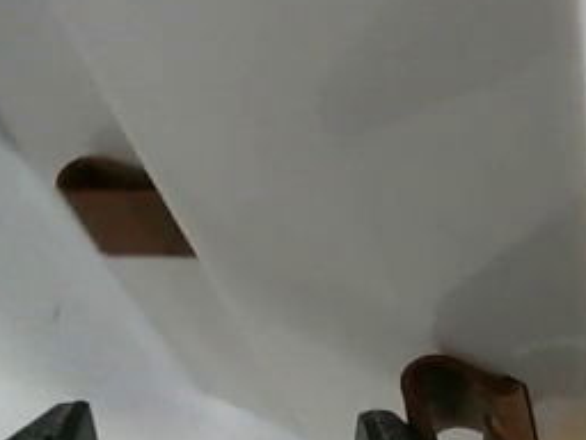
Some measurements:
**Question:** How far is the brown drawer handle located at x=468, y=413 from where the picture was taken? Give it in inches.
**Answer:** About 5.3 inches.

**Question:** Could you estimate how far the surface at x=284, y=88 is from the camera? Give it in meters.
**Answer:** About 0.114 meters.

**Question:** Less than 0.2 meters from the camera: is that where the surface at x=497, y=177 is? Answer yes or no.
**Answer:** Yes.

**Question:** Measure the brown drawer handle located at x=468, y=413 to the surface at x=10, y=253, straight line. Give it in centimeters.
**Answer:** About 13.2 centimeters.

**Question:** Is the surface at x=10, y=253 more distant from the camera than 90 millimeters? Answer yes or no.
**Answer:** Yes.

